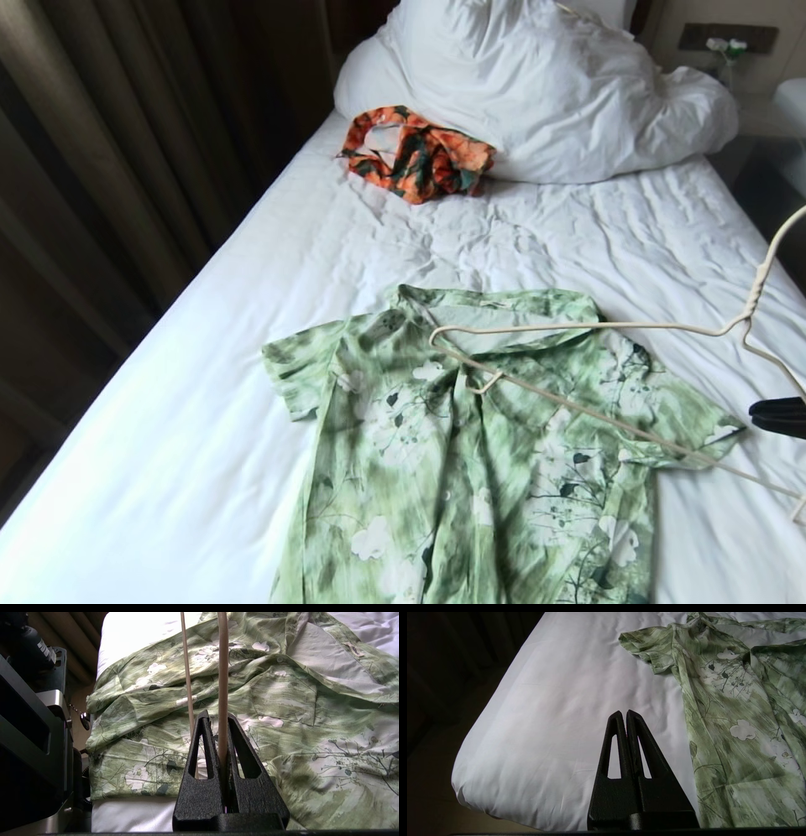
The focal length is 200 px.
depth of the shirt at pixel (296, 736): 32.4 cm
closest to lens, the spot at pixel (211, 675) or the spot at pixel (130, 803): The spot at pixel (130, 803)
camera-to-spot at pixel (165, 653) distance: 48.9 cm
